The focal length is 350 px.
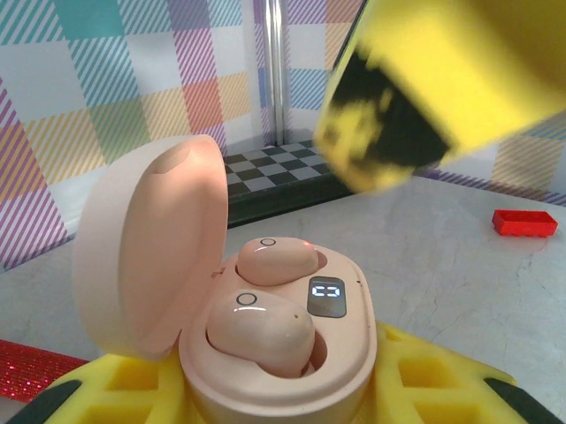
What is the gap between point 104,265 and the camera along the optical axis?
0.049 meters

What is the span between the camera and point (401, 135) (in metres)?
0.063

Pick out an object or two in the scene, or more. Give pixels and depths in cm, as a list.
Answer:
- open pink charging case (350,343): 6.4 cm

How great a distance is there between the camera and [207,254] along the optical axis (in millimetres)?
97

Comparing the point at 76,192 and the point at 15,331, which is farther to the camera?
the point at 76,192

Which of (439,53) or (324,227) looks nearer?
(439,53)

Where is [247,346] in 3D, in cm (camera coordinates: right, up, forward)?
(-0.5, -2.3, 6.0)

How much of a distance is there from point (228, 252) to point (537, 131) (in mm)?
533

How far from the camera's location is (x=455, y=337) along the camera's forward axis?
319 mm

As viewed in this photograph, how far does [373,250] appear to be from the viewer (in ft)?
1.455

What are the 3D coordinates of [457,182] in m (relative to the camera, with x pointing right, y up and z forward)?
(0.349, 0.060, 0.670)

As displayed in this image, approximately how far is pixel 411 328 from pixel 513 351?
0.280 ft

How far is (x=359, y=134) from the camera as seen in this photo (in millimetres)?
62

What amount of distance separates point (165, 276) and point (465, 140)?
0.067m

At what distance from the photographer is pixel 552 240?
0.442 metres

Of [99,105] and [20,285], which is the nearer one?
[20,285]

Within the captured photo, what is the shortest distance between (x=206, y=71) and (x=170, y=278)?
0.649 m

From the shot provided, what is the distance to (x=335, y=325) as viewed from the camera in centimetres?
6.8
